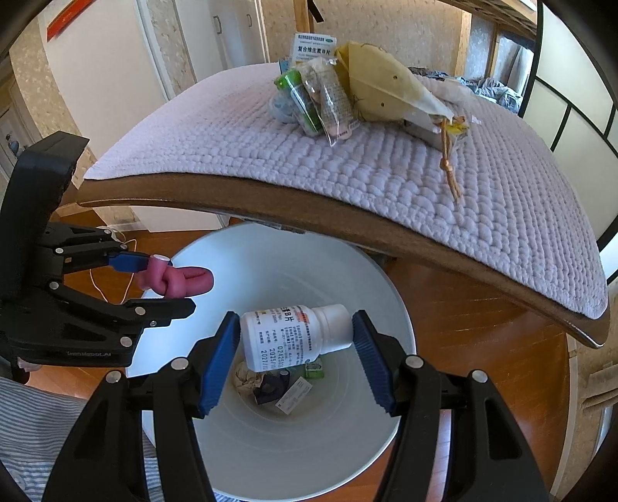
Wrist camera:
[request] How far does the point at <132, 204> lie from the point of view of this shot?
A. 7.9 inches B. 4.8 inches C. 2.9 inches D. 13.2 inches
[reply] A
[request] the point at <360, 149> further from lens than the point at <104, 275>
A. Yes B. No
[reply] B
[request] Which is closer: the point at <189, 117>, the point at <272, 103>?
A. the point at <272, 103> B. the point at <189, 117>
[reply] A
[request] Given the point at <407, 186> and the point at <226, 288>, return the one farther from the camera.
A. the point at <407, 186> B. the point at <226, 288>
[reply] B
